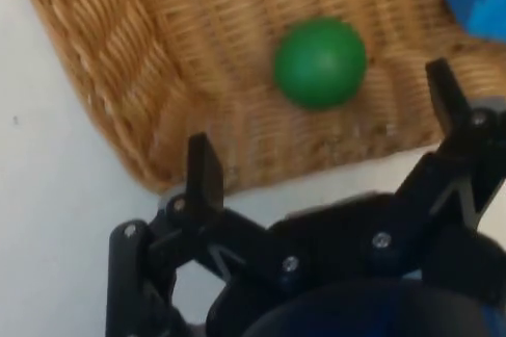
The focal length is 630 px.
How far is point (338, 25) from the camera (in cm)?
30.2
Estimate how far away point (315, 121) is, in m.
0.318
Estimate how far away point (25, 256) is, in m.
0.429
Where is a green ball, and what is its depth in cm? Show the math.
Position in the image: (321, 57)
Endpoints: (274, 63), (366, 63)
Apparent size = 366 - 274 = 92 px
Real size: about 4.4 cm
Distance from the camera = focal length * real size / apparent size = 630 * 4.4 / 92 = 30.1 cm
